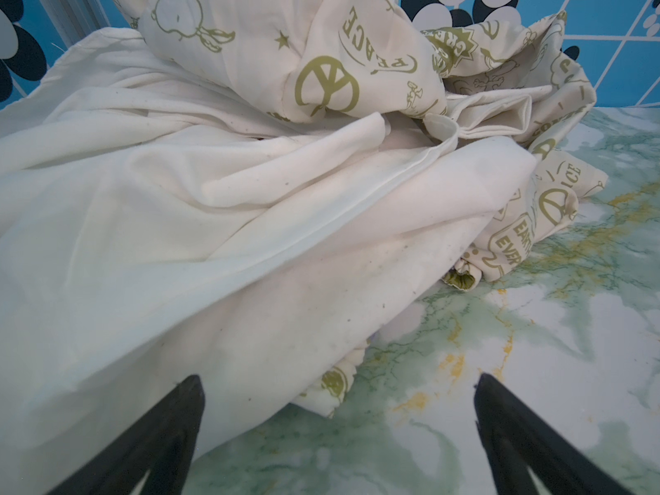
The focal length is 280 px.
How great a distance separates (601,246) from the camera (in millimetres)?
225

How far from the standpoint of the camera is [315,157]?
13.2 centimetres

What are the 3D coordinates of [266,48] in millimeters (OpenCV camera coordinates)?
(-32, -93, 133)

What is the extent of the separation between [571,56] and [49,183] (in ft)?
1.871

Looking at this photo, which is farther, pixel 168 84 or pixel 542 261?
pixel 542 261

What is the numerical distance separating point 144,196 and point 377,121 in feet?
0.375

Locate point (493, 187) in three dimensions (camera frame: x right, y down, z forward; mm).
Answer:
(83, -29, 137)

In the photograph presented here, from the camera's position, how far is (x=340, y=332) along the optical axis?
12.0 cm

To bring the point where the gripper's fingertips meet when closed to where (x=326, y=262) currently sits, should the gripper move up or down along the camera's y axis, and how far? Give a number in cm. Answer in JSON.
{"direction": "up", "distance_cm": 3.9}

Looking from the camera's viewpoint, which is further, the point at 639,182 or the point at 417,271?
the point at 639,182

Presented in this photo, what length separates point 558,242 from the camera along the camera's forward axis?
227 mm

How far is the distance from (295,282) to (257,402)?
0.156ft

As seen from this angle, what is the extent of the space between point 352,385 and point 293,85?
15.9 cm

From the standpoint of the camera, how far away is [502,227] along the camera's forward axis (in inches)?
6.59

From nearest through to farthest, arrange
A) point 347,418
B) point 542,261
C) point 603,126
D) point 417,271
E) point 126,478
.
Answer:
point 126,478 < point 417,271 < point 347,418 < point 542,261 < point 603,126

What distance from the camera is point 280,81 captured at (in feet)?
0.451

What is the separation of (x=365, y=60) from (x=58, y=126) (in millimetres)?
162

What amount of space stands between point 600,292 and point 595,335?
3.8cm

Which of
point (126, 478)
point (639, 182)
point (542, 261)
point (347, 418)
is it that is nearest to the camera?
point (126, 478)

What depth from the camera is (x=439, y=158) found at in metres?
0.142

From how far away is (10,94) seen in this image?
0.887 ft

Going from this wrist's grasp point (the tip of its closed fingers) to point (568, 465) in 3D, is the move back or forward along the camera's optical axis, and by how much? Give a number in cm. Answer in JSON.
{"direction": "back", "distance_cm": 3.6}

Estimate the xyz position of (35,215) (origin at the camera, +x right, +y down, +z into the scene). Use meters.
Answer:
(-0.116, -0.012, 0.112)

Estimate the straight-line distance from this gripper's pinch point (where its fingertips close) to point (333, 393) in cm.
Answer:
2.7

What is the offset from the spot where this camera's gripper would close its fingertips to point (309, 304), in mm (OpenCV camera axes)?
(-11, -21, 30)

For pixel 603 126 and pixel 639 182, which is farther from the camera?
pixel 603 126

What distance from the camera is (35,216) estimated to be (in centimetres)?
11.2
